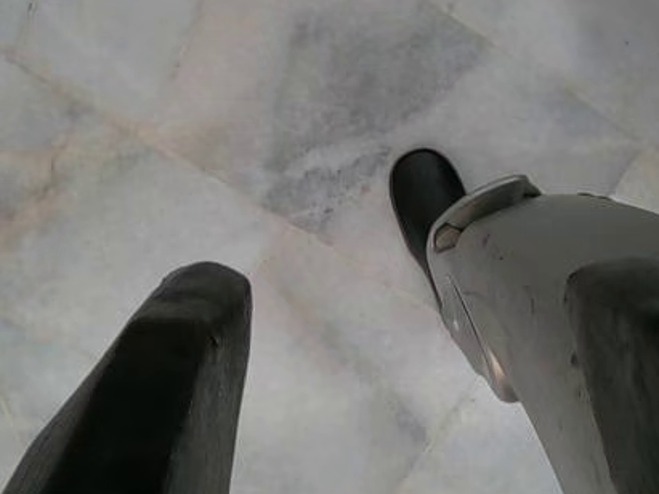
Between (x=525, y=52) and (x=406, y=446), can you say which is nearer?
(x=525, y=52)

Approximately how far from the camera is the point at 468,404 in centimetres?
65.7

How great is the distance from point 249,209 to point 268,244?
0.128 ft

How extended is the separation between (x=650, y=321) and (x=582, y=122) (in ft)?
1.906

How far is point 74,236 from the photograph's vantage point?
65.6 centimetres

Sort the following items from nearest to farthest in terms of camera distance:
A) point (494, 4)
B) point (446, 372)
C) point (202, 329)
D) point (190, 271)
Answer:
point (202, 329) < point (190, 271) < point (494, 4) < point (446, 372)

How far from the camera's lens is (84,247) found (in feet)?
2.157

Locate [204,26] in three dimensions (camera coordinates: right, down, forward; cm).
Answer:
(-11.5, -20.3, 61.1)

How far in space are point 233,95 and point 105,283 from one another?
0.740 feet

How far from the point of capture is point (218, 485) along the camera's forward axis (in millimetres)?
81

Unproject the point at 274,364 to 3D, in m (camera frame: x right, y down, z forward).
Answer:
(-0.054, 0.120, 0.665)

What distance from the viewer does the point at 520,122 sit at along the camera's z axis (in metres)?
0.610

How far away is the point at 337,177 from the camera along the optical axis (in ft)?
2.060

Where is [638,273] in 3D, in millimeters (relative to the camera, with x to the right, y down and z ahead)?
(44, 4, 90)

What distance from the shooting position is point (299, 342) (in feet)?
2.163

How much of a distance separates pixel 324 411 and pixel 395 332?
0.110m

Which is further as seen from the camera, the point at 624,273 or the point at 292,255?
the point at 292,255

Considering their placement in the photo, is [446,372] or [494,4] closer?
[494,4]

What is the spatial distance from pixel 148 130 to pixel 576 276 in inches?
22.89

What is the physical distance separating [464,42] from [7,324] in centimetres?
52.9

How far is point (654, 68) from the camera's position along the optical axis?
59.5 cm

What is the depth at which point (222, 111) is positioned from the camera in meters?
0.624

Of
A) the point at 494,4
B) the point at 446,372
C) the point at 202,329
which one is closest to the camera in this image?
the point at 202,329
